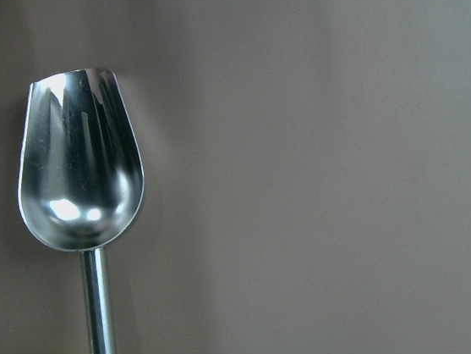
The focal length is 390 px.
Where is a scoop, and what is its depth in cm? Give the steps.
Pixel: (80, 184)
Endpoints: (20, 208), (135, 216)
Size in pixels = √((135 − 20)² + (216 − 208)²) = 115 px
Real size ≈ 8.6 cm
Distance = focal length × real size ÷ size in pixels = 390 × 8.6 ÷ 115 = 29.2 cm
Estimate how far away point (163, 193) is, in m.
0.34
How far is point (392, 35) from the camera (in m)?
0.33
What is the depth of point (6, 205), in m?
0.34
